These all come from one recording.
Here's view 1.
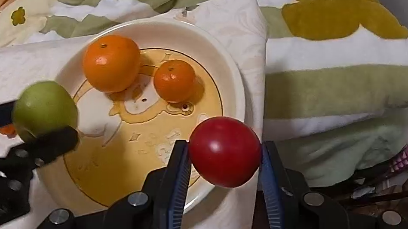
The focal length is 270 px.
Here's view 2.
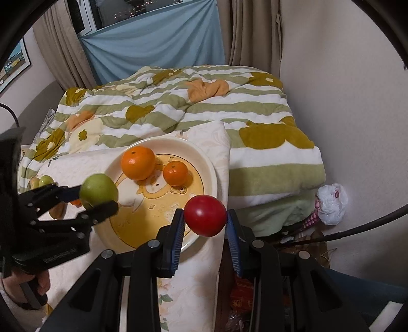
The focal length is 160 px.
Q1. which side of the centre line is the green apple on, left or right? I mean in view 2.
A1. left

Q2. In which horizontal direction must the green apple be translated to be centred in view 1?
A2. right

